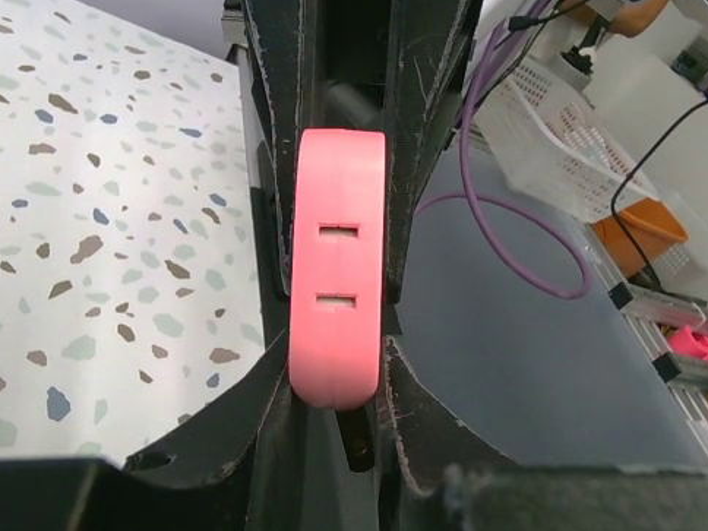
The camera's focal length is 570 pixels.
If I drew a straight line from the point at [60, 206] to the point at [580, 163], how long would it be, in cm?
64.3 centimetres
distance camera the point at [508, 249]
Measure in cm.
69.3 centimetres
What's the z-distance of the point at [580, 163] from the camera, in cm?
77.0 centimetres
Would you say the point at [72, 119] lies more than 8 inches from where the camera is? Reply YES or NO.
YES
